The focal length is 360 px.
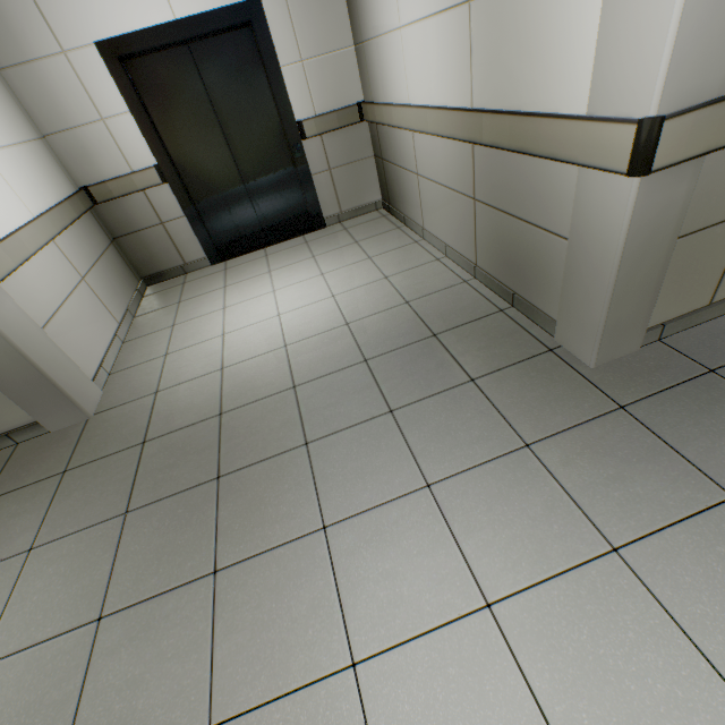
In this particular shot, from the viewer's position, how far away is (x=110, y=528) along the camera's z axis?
186 cm

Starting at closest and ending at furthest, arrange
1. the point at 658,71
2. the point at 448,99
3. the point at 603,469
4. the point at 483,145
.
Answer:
the point at 658,71, the point at 603,469, the point at 483,145, the point at 448,99

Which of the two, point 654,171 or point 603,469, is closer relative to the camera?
point 654,171

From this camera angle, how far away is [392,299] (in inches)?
115

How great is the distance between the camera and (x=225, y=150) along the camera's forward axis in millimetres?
3945

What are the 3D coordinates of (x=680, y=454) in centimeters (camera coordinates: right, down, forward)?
(132, 38, 150)

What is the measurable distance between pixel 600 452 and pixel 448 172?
2195 mm

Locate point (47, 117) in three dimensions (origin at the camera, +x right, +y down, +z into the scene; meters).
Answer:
(-2.90, -2.26, 3.34)

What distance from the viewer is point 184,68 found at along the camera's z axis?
3482 millimetres

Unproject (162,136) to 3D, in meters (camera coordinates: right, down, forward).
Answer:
(-2.06, -2.32, 3.73)

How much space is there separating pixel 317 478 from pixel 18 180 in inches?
131

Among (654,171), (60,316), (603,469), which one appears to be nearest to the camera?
(654,171)

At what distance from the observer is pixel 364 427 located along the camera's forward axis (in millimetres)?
1989

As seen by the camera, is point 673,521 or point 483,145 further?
point 483,145

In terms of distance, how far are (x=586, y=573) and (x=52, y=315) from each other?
138 inches

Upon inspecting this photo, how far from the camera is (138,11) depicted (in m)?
3.12

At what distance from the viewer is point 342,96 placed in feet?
12.7

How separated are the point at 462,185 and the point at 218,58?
2.85 meters

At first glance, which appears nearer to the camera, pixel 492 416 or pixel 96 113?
pixel 492 416

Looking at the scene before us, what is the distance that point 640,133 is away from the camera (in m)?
1.25

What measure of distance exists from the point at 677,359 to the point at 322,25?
13.6 ft

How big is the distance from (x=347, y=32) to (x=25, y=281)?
364 centimetres

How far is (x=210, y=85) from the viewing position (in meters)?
3.61
